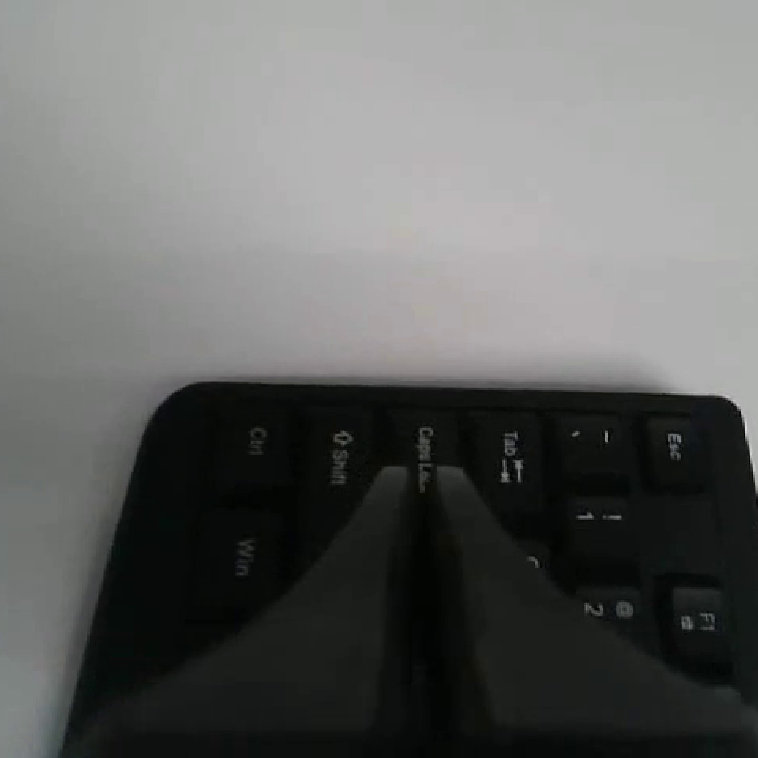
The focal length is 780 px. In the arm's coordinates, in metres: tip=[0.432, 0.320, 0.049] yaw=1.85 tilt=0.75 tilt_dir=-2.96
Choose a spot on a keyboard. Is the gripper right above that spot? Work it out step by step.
Keyboard: pixel (621, 493)
Going straight down, the gripper lands at: (386, 599)
Error right in the picture ≈ 0.051 m
Error up in the picture ≈ 0.022 m
Picture right, in the arm's axes = (cos(yaw), sin(yaw)) = (cos(1.85), sin(1.85)) = (-0.276, 0.961)
Picture up, in the arm's axes = (-sin(yaw), cos(yaw)) = (-0.961, -0.276)
Move = error right × picture right + error up × picture up = 0.051 × (-0.276, 0.961) + 0.022 × (-0.961, -0.276) = (-0.035, 0.043) m
Goal = tip + move = (0.432, 0.320) + (-0.035, 0.043) = (0.397, 0.363) m
Length of the move = √((-0.035)² + 0.043²) = 0.055 m
Lined up (within 0.02 m)? 0.055 ≥ 0.02, so no
